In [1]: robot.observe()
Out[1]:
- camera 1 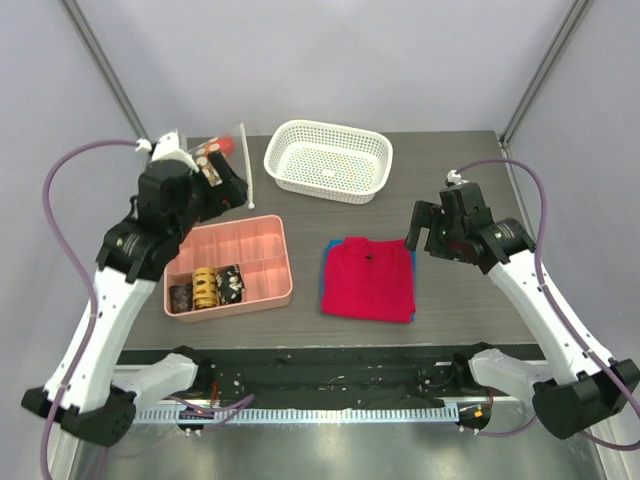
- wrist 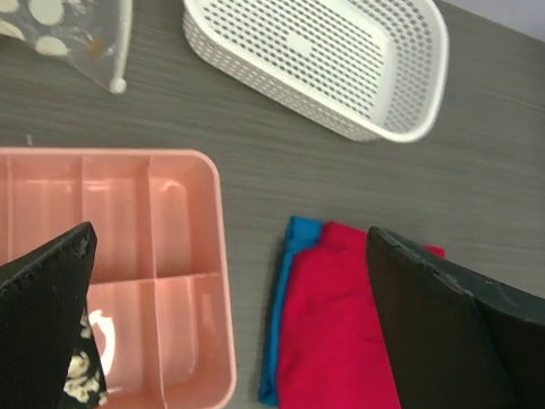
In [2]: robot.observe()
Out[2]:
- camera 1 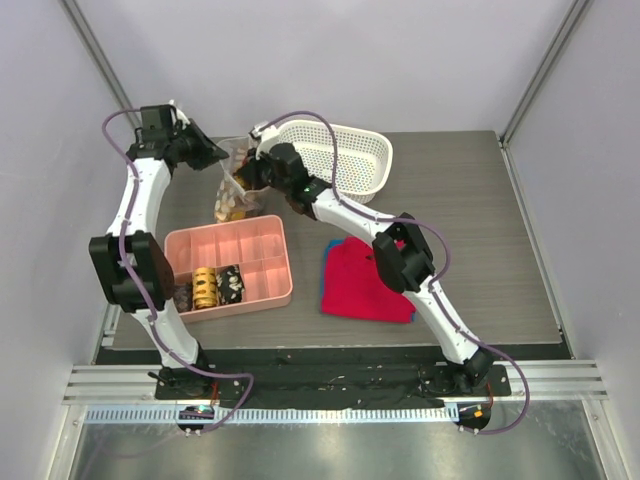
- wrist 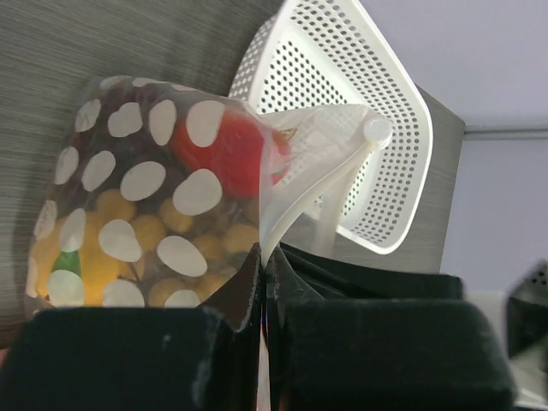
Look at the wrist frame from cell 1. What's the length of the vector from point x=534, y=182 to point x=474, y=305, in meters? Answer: 0.803 meters.
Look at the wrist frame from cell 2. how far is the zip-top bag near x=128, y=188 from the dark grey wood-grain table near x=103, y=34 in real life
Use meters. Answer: 0.171 meters.
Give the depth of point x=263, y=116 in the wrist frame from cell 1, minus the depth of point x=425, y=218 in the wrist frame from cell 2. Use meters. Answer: -0.198 meters.
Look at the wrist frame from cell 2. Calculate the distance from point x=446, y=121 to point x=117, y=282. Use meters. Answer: 0.788 meters.
